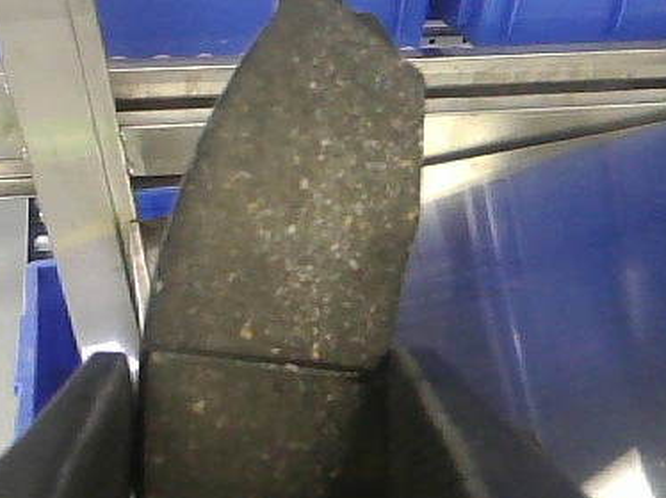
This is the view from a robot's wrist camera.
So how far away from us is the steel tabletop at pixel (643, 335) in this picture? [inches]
19.1 in
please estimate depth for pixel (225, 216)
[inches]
4.5 in
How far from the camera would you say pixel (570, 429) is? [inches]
17.0 in
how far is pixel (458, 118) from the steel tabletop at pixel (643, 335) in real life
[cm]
23.6 cm
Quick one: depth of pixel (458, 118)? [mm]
661 mm
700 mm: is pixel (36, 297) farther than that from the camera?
yes
